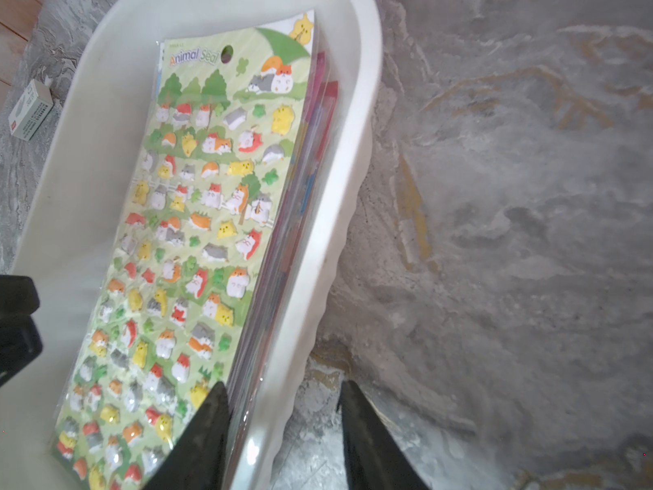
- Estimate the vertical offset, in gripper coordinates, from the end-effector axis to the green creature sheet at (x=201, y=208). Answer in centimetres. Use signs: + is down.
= -4.2
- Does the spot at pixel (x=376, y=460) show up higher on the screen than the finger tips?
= no
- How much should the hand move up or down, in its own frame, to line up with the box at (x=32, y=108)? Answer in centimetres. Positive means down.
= -7.7
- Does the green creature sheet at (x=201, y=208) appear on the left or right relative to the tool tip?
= left
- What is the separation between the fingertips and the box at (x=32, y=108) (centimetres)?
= 39.6
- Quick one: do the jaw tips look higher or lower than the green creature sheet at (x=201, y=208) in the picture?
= lower
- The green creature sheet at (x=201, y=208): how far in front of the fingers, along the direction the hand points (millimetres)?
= 62
